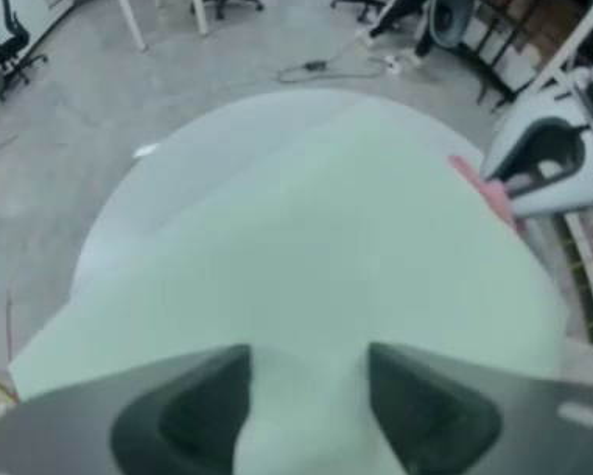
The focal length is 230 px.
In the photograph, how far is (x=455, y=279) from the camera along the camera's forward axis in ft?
0.415

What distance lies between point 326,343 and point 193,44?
202.3 cm

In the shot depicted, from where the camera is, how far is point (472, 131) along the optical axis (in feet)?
3.983

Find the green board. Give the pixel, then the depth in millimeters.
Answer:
[319,251], 134 millimeters

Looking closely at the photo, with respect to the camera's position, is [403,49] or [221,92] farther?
[403,49]

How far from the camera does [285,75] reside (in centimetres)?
122.2

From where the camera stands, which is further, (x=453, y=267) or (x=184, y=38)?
(x=184, y=38)

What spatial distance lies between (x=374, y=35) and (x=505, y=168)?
6.042 feet

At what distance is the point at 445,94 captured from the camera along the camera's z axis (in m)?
1.319

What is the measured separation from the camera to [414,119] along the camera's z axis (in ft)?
0.802

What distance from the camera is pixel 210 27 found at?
142.7 centimetres

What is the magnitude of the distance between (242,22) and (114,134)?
4.464 ft

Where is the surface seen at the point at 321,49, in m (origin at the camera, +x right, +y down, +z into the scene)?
(0.162, -1.311, 1.363)

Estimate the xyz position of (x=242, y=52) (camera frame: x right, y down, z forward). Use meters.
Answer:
(-0.372, -1.223, 1.297)

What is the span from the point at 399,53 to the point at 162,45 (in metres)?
1.787

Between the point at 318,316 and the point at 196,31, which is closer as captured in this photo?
the point at 318,316

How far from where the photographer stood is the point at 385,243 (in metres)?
0.132

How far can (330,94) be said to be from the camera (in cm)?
25.3
